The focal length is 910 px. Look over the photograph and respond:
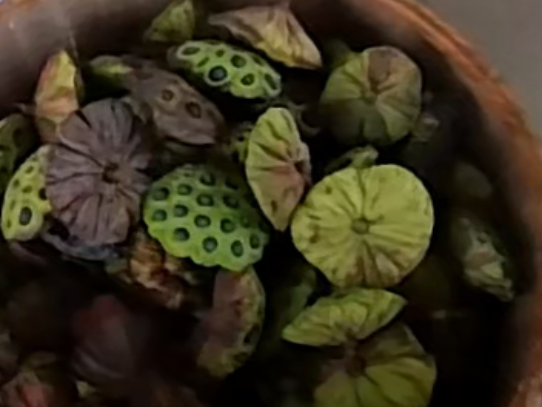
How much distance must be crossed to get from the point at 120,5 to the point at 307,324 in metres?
0.382

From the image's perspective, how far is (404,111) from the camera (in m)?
0.831

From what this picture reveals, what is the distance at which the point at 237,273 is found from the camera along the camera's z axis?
0.762m

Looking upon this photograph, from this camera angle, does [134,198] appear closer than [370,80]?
Yes

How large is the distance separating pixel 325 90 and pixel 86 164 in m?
0.241

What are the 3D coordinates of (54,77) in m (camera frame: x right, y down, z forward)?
(-0.198, -0.115, 0.821)

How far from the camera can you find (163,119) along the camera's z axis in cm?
75.1

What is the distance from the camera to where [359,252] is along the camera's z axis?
2.482 feet

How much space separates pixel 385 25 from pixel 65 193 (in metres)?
0.346

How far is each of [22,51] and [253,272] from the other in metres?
0.336

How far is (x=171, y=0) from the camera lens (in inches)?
35.16

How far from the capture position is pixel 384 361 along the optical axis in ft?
2.487

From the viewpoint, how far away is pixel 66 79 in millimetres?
812

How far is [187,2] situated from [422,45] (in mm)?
225

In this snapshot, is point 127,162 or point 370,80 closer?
point 127,162

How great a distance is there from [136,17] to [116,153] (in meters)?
0.235

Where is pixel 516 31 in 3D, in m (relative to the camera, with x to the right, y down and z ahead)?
(0.311, -0.219, 1.244)

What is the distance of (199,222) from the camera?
2.422 ft

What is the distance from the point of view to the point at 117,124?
0.738m

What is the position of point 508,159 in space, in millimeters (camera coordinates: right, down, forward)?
(202, -36, 824)
